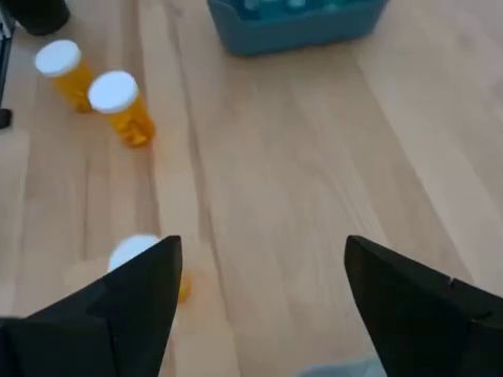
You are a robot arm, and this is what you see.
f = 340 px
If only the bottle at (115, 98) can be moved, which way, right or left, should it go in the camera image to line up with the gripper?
right
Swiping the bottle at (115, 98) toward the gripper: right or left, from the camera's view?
right
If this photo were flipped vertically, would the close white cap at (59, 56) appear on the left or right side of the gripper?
left
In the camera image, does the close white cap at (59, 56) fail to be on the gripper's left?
no
